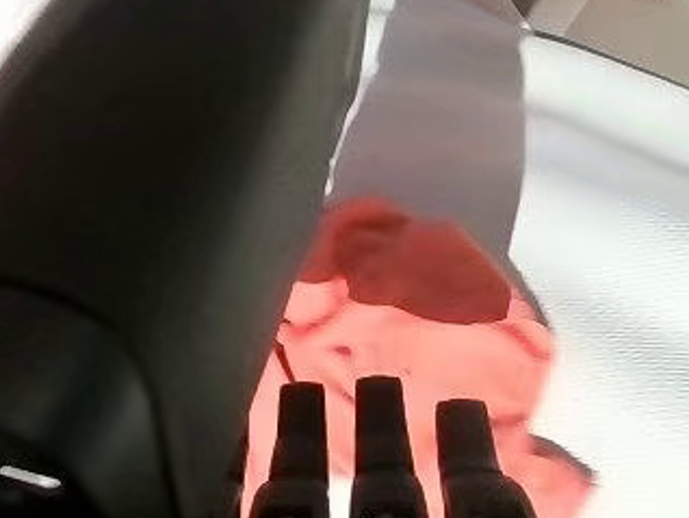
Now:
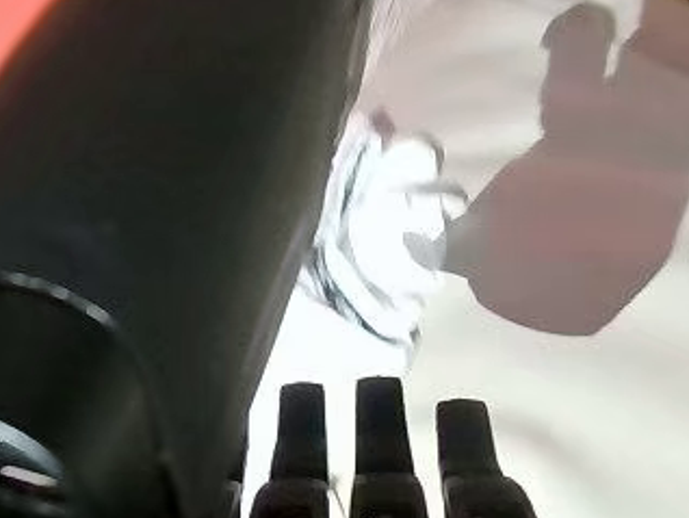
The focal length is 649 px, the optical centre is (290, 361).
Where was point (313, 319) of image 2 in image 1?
hidden
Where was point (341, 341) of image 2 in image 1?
hidden
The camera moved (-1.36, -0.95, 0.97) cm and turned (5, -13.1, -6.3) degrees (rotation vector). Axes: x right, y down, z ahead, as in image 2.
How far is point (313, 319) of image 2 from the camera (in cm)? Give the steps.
Same point in image 1: hidden, so can't triangulate
Depth ≈ 43.2 cm
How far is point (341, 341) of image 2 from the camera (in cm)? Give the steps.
Same point in image 1: hidden, so can't triangulate
Depth ≈ 41.6 cm
